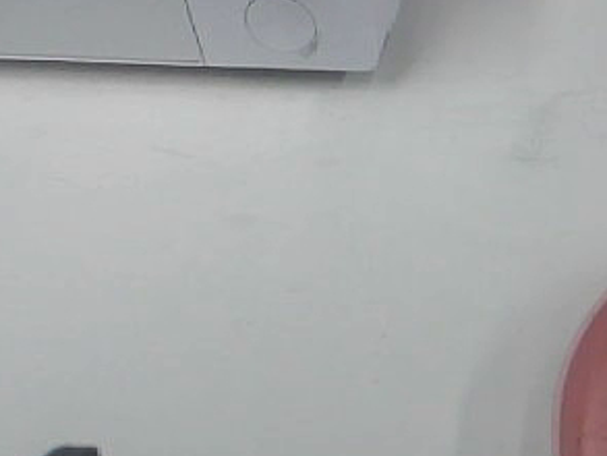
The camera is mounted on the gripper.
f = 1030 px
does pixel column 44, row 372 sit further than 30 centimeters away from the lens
yes
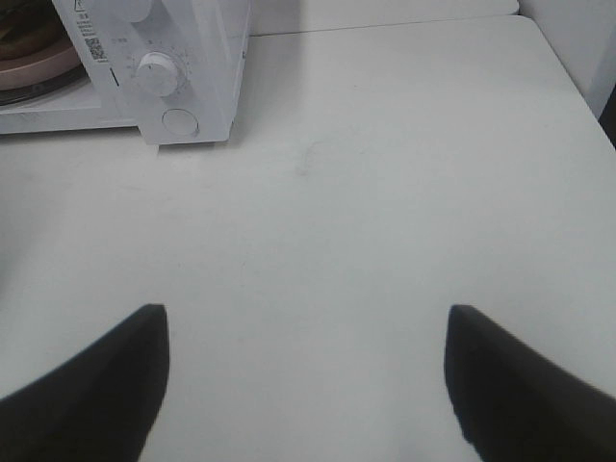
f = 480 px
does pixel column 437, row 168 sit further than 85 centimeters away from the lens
no
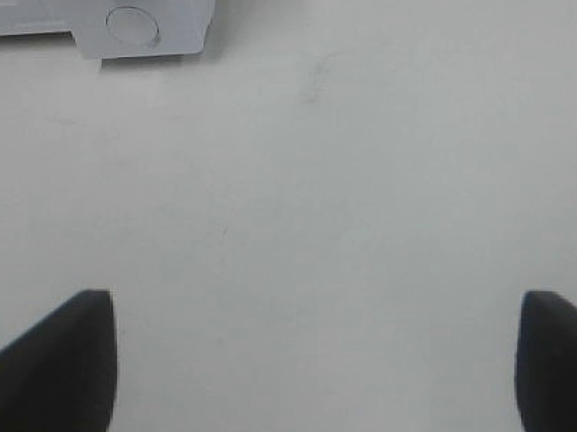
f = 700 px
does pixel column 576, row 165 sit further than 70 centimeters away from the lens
no
